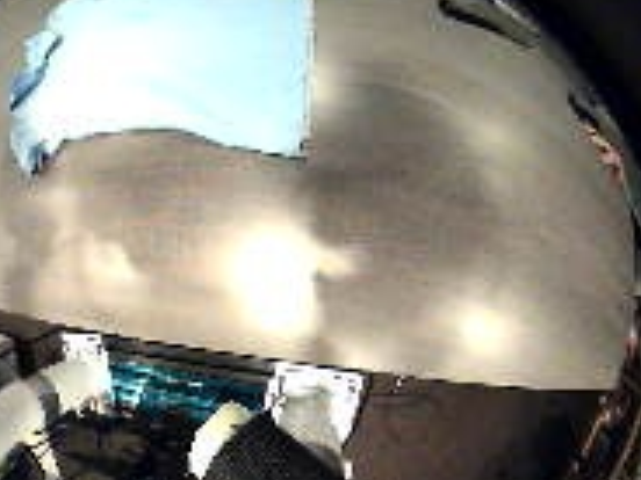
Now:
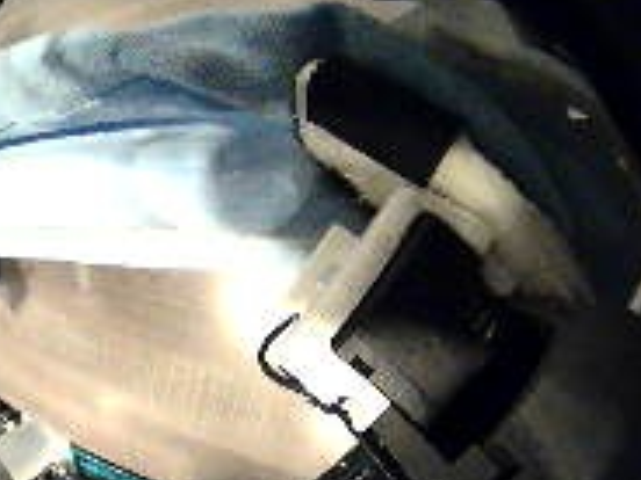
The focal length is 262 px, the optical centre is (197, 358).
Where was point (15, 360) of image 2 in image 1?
[74, 277]
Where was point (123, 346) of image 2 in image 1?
[166, 232]
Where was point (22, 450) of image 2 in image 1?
[69, 375]
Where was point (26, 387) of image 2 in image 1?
[82, 300]
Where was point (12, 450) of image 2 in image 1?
[60, 374]
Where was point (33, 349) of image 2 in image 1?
[92, 261]
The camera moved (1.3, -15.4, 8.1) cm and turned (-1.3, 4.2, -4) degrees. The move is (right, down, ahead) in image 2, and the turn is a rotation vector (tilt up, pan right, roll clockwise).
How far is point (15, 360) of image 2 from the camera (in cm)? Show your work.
In image 1: (74, 277)
Lens distortion: too large to triangulate
Depth ≈ 28.8 cm
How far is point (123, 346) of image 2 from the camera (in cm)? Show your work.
In image 1: (166, 232)
Lens distortion: too large to triangulate
Depth ≈ 21.5 cm
